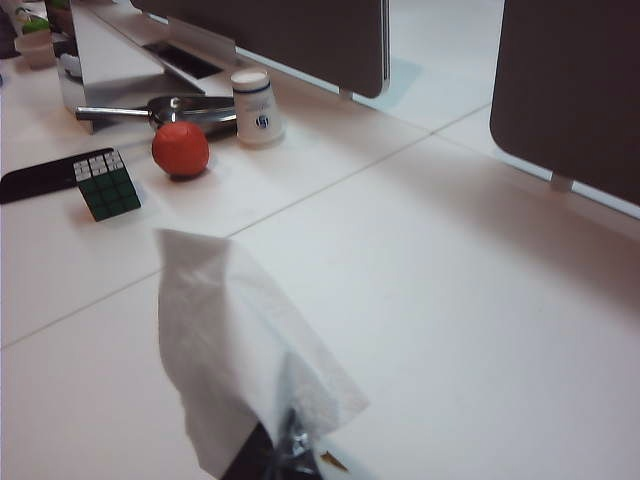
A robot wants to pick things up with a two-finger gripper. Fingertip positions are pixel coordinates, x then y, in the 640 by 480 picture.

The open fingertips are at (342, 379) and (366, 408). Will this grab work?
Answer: No

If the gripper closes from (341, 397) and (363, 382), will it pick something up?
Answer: Yes

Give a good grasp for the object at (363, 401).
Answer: [[335, 401], [371, 385]]

